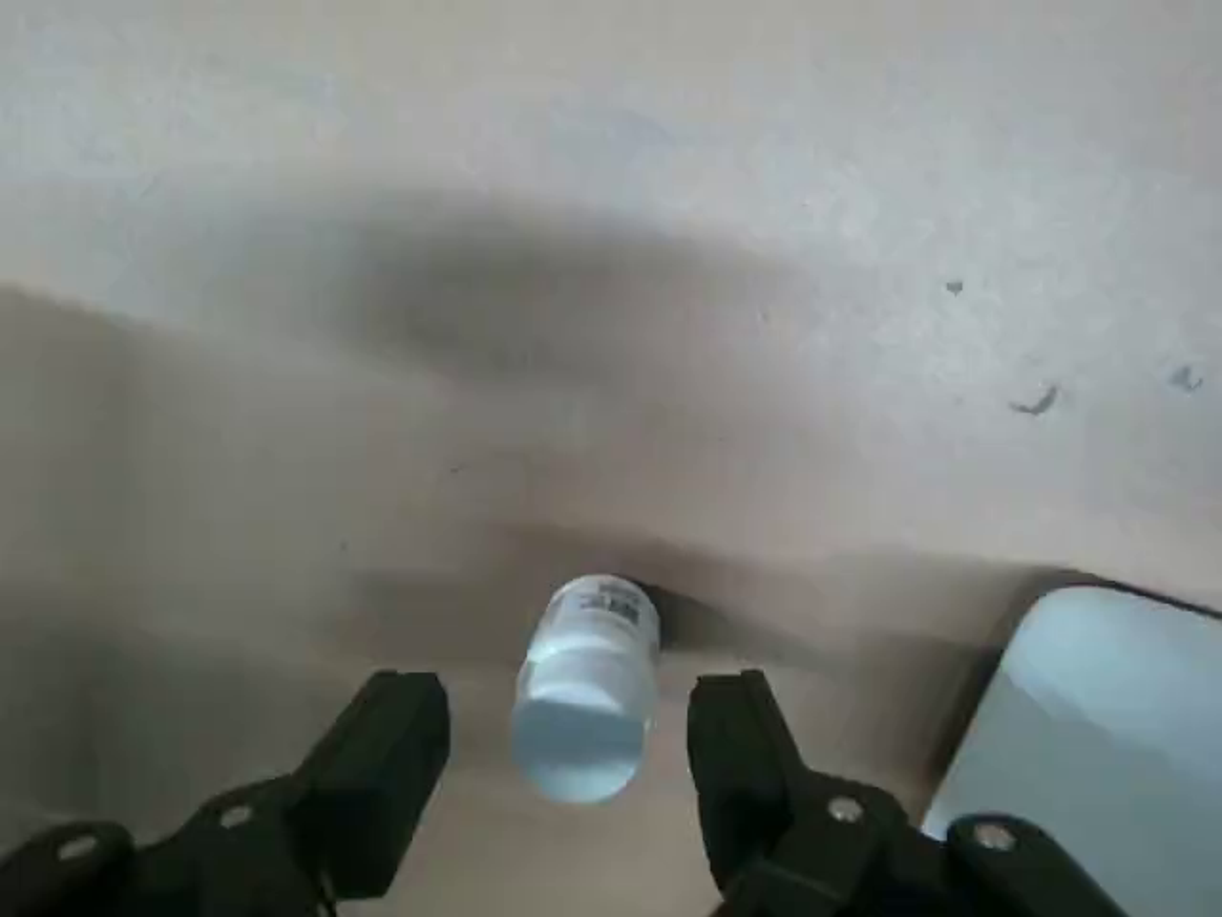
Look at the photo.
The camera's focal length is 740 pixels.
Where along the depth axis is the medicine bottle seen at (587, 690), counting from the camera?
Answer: 6.0 inches from the camera.
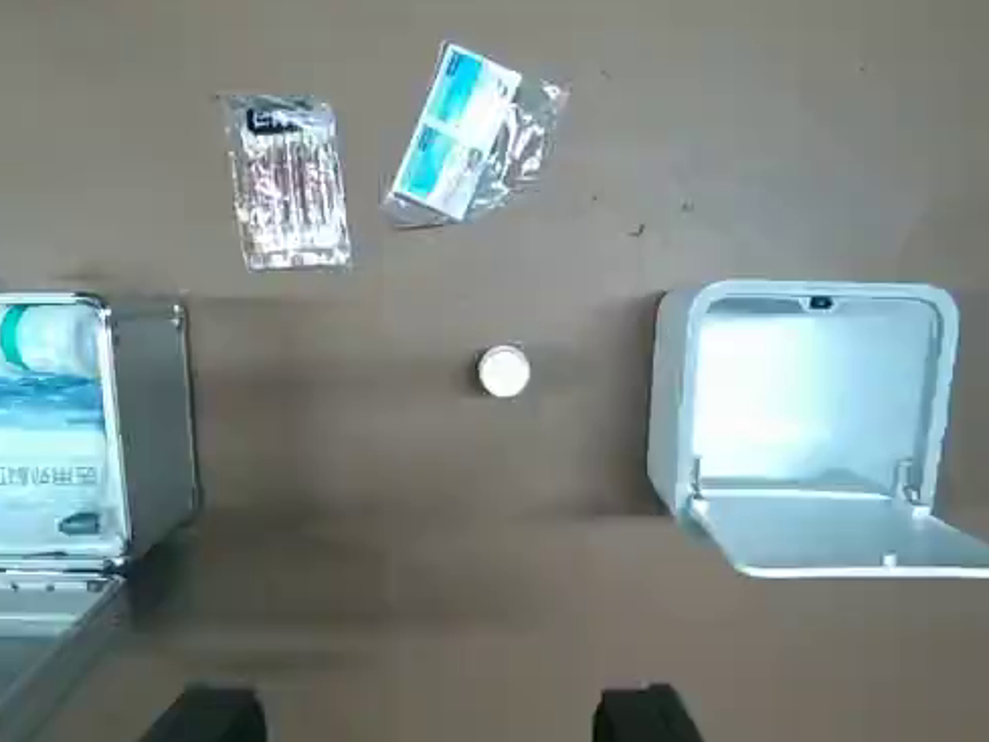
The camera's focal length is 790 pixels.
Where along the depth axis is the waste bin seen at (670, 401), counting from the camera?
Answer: 19.0 inches from the camera.
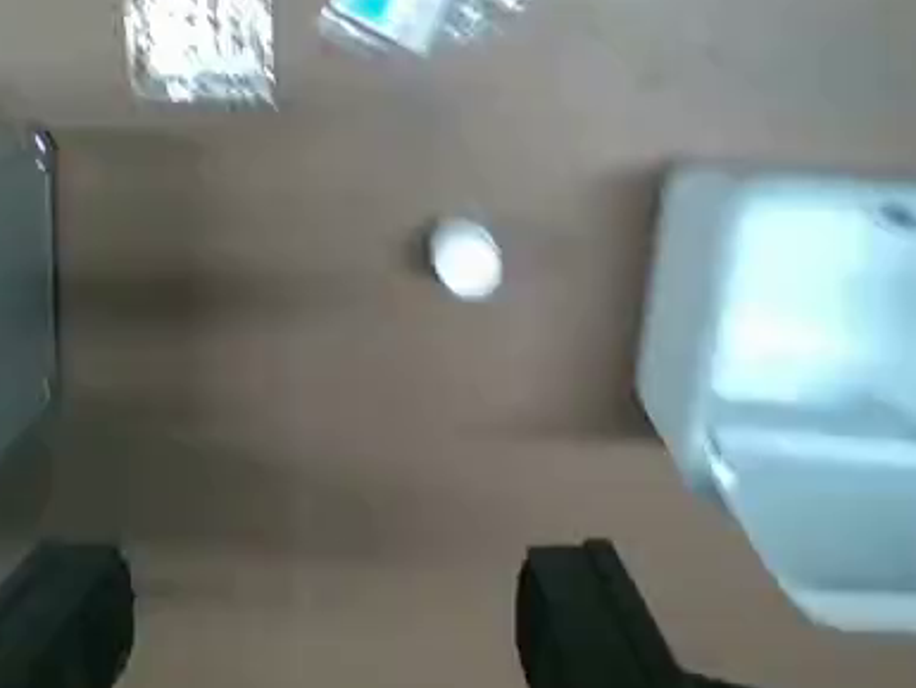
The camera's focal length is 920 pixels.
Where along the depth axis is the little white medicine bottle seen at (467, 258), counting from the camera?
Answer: 17.9 inches from the camera.
